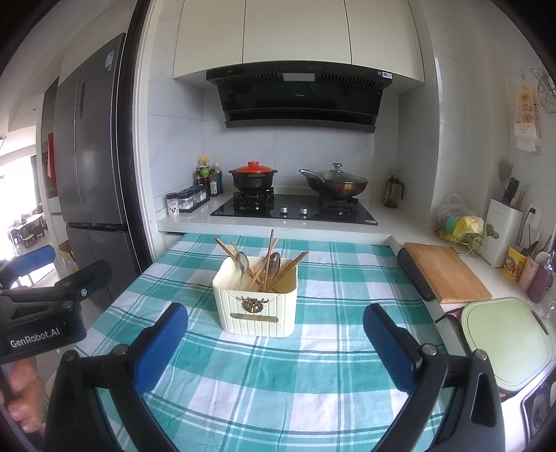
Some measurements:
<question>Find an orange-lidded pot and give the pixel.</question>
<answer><253, 175></answer>
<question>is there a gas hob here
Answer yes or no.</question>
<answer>yes</answer>
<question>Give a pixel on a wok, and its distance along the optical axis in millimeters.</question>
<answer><333, 183>, 898 mm</answer>
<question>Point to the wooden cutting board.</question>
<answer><448, 274></answer>
